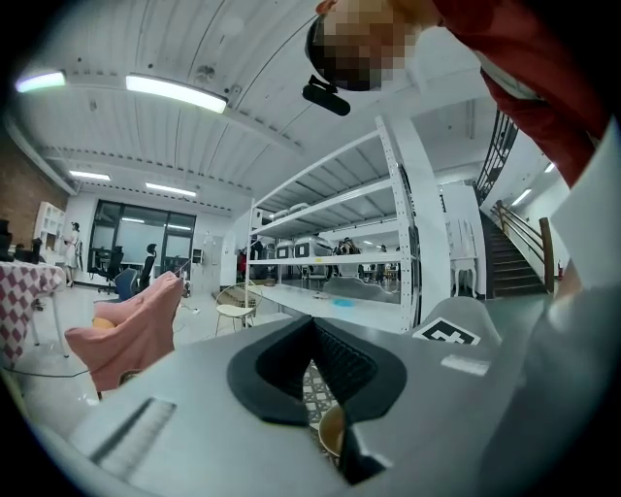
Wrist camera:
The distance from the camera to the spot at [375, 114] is 1.38 meters.
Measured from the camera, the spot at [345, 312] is 0.99 meters away.
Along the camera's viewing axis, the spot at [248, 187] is 3.31 meters out.
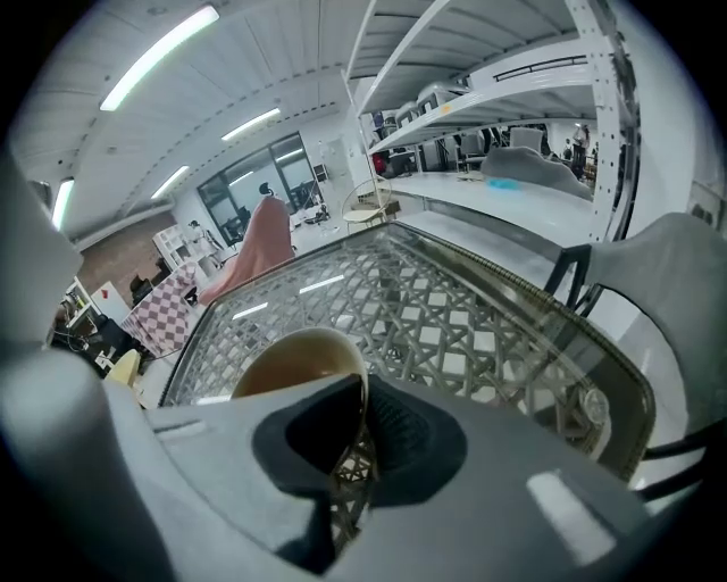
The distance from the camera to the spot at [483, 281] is 0.22 meters.
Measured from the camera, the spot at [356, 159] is 3.76 meters away.
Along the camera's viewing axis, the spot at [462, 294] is 0.21 meters out.
